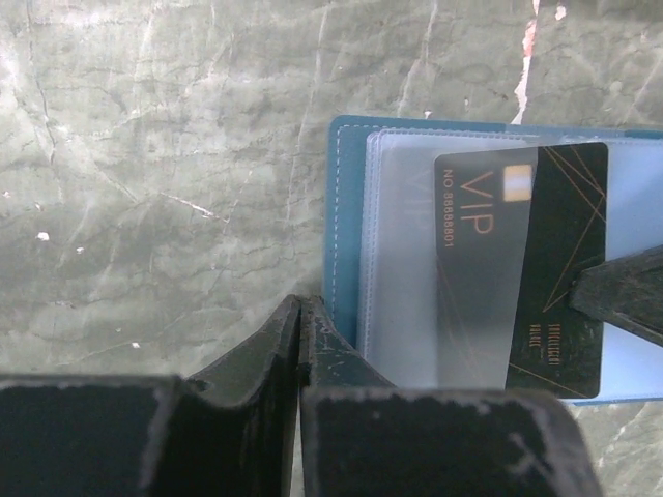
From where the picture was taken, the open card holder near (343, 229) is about 15 cm away.
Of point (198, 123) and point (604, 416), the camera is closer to point (198, 123).
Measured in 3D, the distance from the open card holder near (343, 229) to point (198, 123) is 6 cm.
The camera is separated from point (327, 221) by 15 cm.
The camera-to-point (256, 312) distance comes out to 15 cm.
